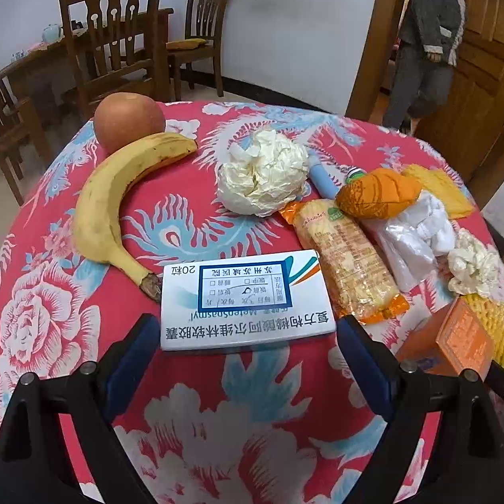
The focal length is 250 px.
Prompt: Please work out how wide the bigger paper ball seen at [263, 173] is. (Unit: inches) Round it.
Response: 2 inches, roughly.

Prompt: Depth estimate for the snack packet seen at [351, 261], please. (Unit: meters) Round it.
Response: That's 0.14 meters.

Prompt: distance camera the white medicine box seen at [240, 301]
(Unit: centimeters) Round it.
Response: It's about 12 centimeters away.

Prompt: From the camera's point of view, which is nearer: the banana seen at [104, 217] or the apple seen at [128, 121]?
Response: The banana is closest.

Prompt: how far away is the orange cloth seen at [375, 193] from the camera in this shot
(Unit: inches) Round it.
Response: About 6 inches from the camera.

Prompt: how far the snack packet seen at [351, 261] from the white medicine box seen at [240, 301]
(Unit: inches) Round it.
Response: 3 inches or so.

